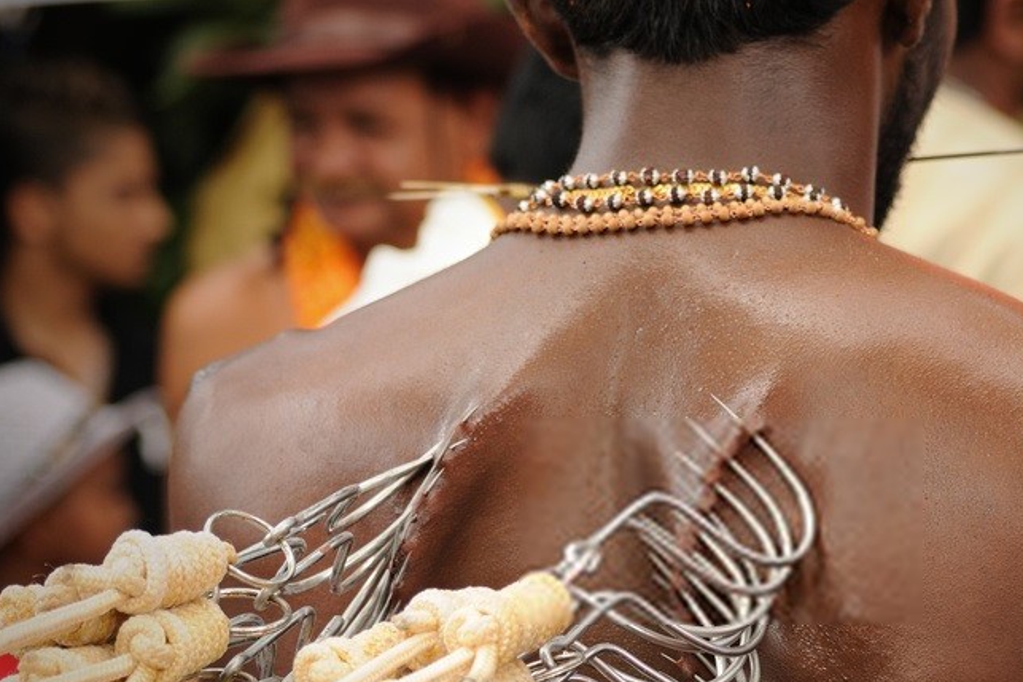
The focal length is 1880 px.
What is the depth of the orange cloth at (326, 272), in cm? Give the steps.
Endpoints: (306, 202), (306, 328)
Actual size ~ 30.8 cm
Size in the image = 328 - 202 = 126 px
Distance from the camera = focal length * actual size / size in the image = 1880 * 30.8 / 126 = 459.6 cm
